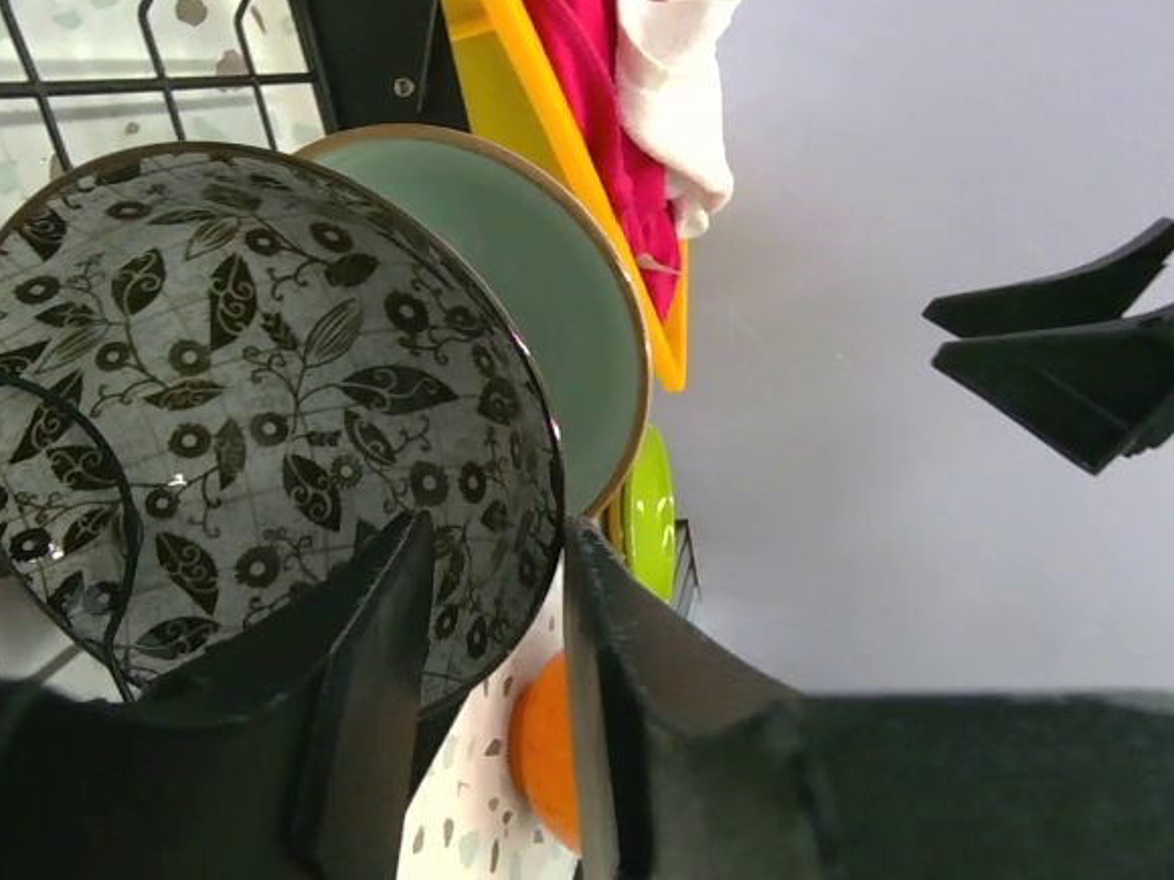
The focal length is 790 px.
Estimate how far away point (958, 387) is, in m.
0.675
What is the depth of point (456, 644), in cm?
15.7
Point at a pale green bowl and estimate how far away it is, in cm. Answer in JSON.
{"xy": [557, 294], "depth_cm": 19.1}
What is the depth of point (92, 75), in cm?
19.8
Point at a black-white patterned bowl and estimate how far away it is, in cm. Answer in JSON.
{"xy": [243, 415], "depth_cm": 18.5}
